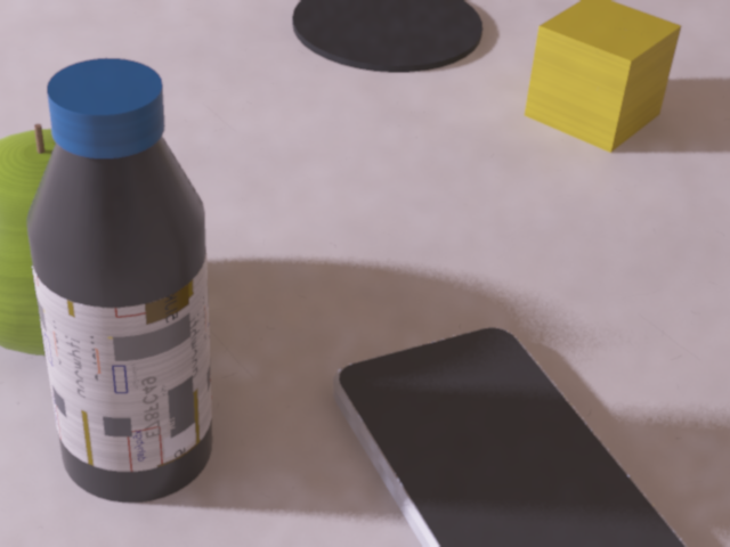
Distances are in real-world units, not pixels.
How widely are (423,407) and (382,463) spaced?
0.03m

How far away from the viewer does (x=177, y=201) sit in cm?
32.0

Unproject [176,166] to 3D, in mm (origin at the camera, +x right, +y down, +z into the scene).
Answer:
(-52, -29, 323)

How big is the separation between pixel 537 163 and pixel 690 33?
17.0 centimetres

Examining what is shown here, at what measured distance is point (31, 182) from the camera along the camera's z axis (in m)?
0.38

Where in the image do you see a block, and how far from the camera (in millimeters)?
(600, 71), 534 millimeters

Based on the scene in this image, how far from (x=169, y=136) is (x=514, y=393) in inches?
8.68

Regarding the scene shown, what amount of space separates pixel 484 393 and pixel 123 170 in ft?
0.53

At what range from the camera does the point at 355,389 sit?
0.41 m

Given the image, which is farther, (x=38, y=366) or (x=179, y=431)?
(x=38, y=366)

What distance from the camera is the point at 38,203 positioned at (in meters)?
0.32

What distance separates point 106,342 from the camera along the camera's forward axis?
32.9 centimetres

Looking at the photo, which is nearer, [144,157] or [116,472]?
[144,157]

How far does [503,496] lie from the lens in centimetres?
37.3

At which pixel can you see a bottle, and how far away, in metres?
(122, 287), 0.318 metres

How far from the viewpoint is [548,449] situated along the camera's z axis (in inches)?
15.36

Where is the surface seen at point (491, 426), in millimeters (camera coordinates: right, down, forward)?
(42, 51, 397)

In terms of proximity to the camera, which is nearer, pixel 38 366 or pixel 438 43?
pixel 38 366

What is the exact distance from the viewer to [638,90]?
1.784 ft
